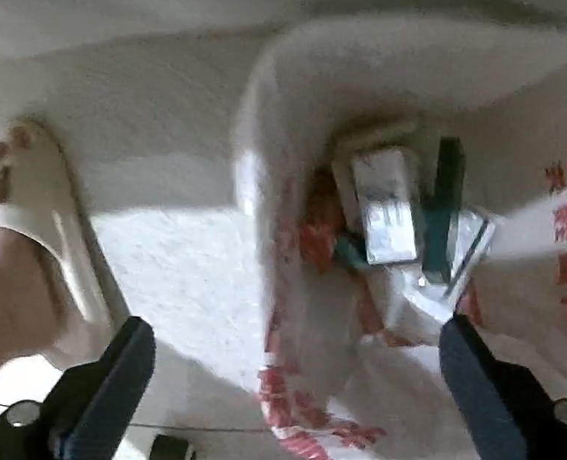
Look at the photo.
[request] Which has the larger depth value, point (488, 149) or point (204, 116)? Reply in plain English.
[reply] The farther one is point (204, 116).
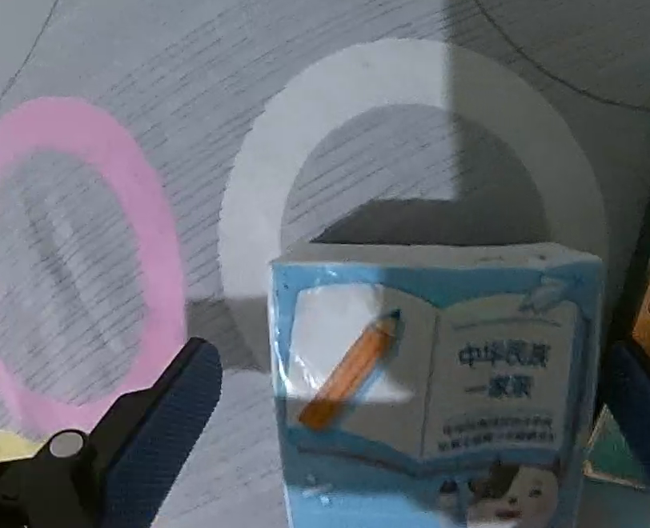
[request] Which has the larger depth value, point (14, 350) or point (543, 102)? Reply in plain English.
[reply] The farther one is point (14, 350).
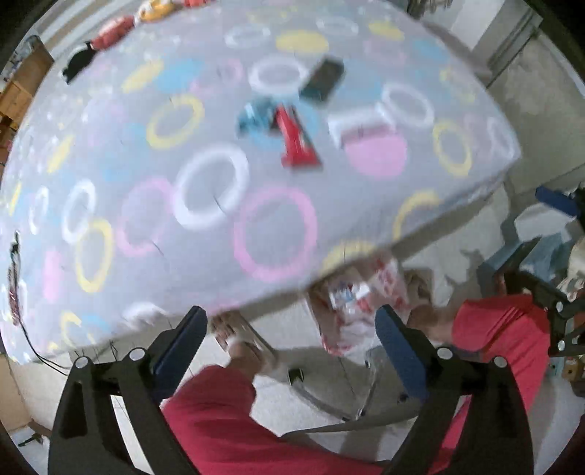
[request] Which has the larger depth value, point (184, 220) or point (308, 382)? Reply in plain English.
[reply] The farther one is point (308, 382).
